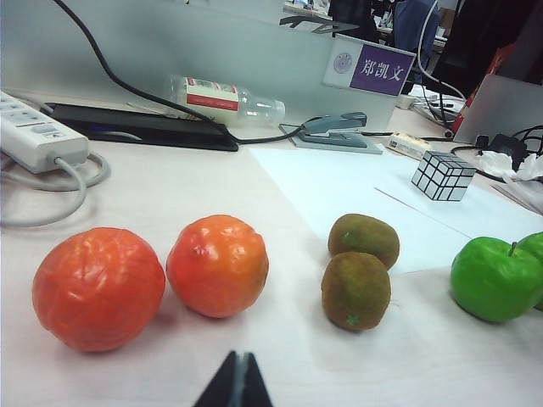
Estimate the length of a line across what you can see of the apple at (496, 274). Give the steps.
Real span ≈ 8.1 cm
Opposite edges: (496, 238), (496, 322)
Span in the image = 322 - 238 = 84 px
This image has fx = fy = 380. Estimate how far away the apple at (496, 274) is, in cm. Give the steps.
Depth = focal length * real span / span in the image = 380 * 8.1 / 84 = 36.6 cm
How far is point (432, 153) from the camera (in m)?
0.61
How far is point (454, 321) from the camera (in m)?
0.37
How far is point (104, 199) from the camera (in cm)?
39.9
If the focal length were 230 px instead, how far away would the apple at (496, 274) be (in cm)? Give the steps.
Depth = focal length * real span / span in the image = 230 * 8.1 / 84 = 22.2 cm
